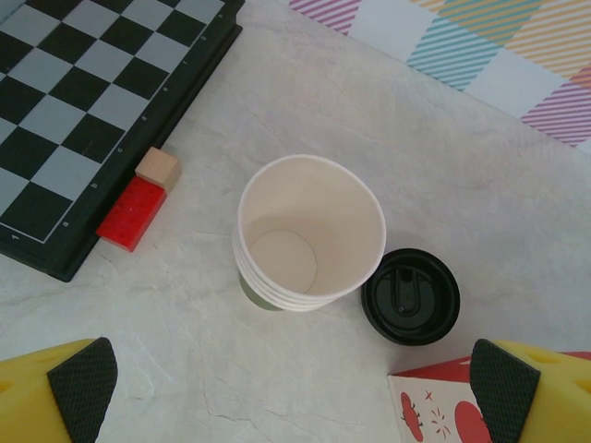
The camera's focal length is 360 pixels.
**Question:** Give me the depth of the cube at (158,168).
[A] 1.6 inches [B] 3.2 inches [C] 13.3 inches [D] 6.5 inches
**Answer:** C

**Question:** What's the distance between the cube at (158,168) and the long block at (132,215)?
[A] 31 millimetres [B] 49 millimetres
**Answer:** B

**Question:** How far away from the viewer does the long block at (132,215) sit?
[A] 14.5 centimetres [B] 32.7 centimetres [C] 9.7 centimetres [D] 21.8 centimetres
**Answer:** B

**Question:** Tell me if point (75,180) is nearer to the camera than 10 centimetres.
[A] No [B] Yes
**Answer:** A

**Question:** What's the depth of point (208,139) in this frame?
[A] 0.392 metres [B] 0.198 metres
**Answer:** A

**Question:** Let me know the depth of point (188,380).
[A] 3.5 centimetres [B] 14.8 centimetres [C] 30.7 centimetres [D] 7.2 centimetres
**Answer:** C

